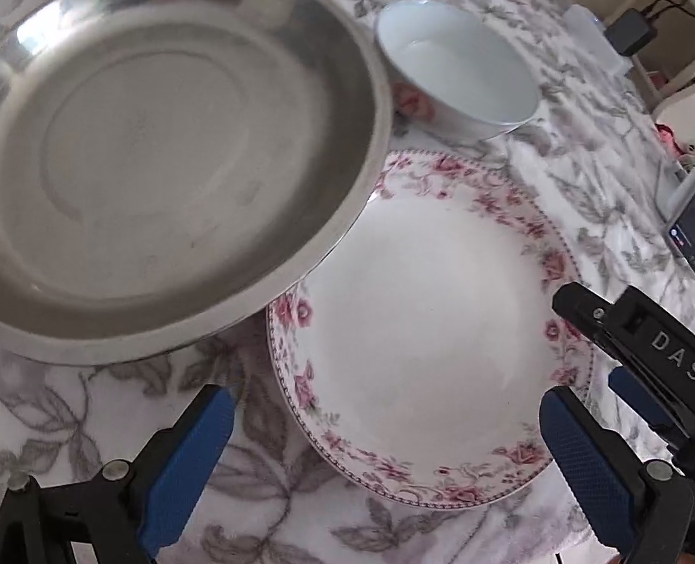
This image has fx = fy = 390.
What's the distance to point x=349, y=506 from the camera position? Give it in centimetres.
15.9 centimetres.

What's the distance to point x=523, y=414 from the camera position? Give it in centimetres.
18.7 centimetres.

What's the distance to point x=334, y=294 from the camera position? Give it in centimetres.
18.5 centimetres.

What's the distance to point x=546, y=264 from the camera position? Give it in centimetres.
21.2 centimetres.

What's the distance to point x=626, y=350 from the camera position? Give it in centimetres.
11.6 centimetres.

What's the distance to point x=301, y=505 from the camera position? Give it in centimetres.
15.4 centimetres.

